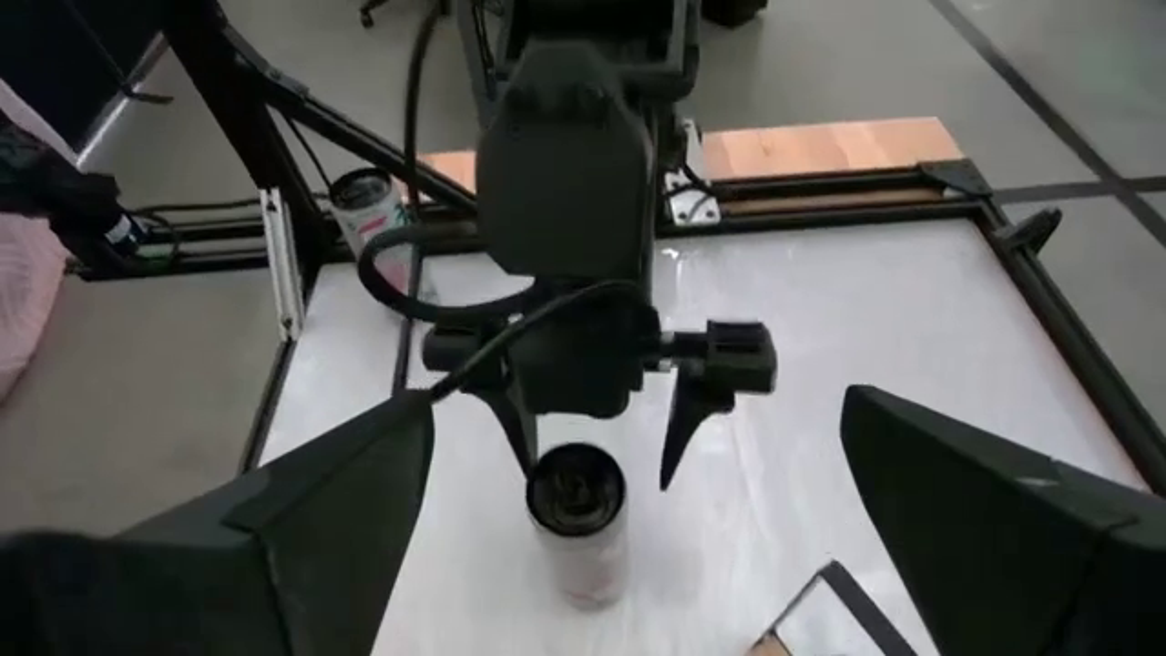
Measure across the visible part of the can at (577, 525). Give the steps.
Real span ≈ 5.0 cm
Opposite edges: (535, 527), (626, 524)
Span in the image = √((626 − 535)² + (527 − 524)²) = 91 px
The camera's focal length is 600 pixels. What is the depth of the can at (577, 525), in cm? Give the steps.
Distance from the camera = focal length × real span ÷ span in the image = 600 × 5.0 ÷ 91 = 33.0 cm
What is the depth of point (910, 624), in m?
0.41
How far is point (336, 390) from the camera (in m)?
0.57
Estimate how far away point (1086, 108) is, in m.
2.15
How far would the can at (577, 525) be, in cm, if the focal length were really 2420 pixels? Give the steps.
Distance from the camera = focal length × real span ÷ span in the image = 2420 × 5.0 ÷ 91 = 133.0 cm
